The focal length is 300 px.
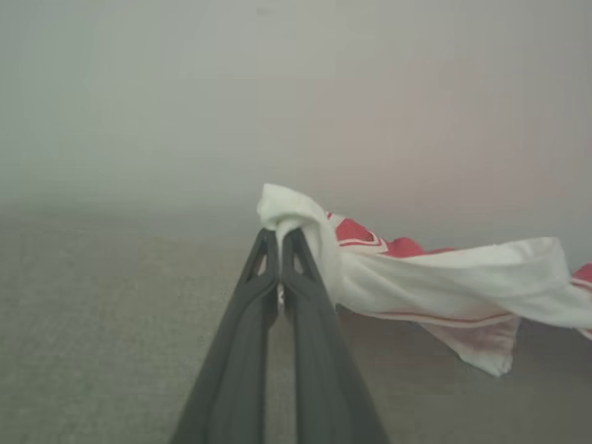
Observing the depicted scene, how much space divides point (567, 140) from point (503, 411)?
32.9cm

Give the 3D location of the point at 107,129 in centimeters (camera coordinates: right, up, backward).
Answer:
(-24.2, 12.0, -38.1)

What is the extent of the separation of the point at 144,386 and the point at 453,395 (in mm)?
201

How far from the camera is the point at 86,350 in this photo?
181 mm

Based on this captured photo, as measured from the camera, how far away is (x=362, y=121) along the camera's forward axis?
0.355m

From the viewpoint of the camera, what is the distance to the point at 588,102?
0.326 metres

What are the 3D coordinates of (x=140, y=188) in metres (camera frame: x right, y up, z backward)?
(-0.224, 0.049, -0.433)

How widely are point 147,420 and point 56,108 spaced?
0.395 metres

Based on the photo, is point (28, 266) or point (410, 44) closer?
point (28, 266)

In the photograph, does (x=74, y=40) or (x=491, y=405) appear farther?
(x=74, y=40)

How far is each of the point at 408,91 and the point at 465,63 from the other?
0.062m

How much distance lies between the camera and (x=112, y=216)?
17.67 inches

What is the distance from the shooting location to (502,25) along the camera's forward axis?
0.943 ft

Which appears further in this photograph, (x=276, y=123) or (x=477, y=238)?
(x=477, y=238)

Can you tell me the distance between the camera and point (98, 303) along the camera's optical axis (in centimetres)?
20.8

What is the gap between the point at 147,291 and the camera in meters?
0.225

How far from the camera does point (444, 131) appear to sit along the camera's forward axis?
0.356m
